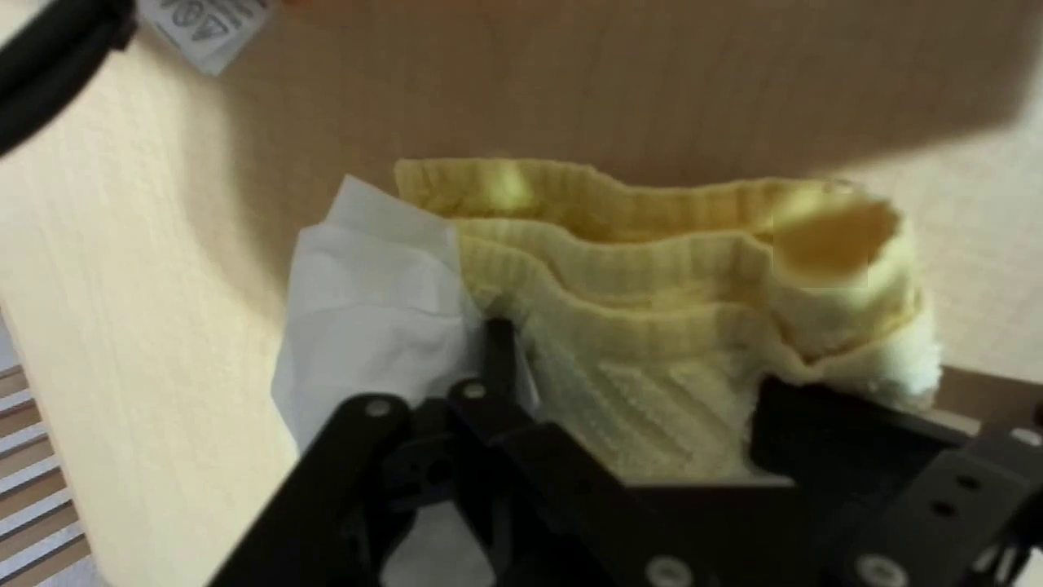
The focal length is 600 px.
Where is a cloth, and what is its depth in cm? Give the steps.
Location: (676, 261)
Edges: (487, 313), (940, 344)
Size in the image = sqrt((940 - 487)^2 + (344 - 313)^2) = 454 px
Actual size ≈ 10.5 cm
Depth = focal length * actual size / size in the image = 600 * 10.5 / 454 = 13.9 cm
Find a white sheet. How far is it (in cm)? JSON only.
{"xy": [366, 285], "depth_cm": 16.1}
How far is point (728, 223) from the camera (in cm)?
13.8
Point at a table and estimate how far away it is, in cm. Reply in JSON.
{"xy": [99, 325], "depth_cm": 34.1}
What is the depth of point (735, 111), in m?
0.131
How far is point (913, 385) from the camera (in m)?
0.122
